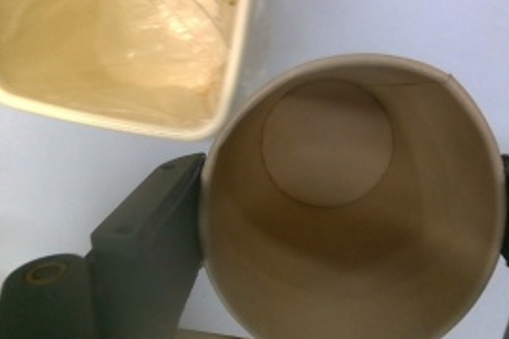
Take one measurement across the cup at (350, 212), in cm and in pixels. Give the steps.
Physical size ≈ 6.2 cm
Opposite edges: (201, 212), (504, 212)
Apparent size = 504 - 201 = 303 px
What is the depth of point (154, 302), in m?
0.07
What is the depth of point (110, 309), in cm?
6.7
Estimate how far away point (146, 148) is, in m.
0.41
